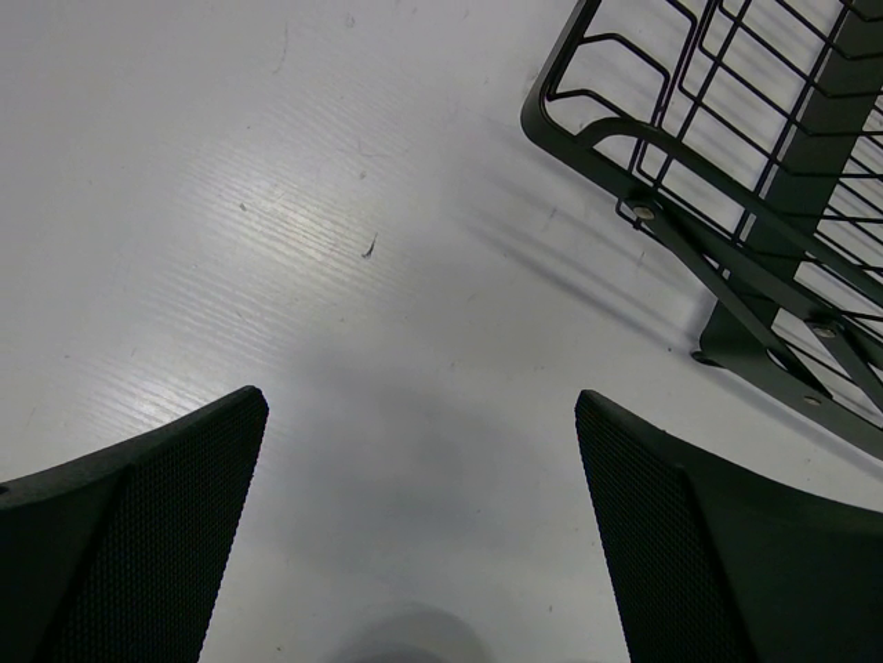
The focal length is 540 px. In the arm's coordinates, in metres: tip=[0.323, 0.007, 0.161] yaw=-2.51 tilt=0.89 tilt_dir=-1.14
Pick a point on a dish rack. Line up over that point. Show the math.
Dish rack: at (725, 118)
Spot straight below the gripper: (363, 362)
Gap right in the image ≈ 0.225 m
Gap up in the image ≈ 0.155 m
Image right, in the arm's axes = (cos(yaw), sin(yaw)) = (cos(-2.51), sin(-2.51)) = (-0.807, -0.590)
Image up, in the arm's axes = (-sin(yaw), cos(yaw)) = (0.590, -0.807)
Move = gap right × image right + gap up × image up = 0.225 × (-0.807, -0.590) + 0.155 × (0.590, -0.807) = (-0.090, -0.258) m
Goal = tip + move = (0.323, 0.007) + (-0.090, -0.258) = (0.233, -0.251) m
Distance to move = √((-0.090)² + (-0.258)²) = 0.273 m
Lined up already (within 0.02 m)? 0.273 ≥ 0.02, so no
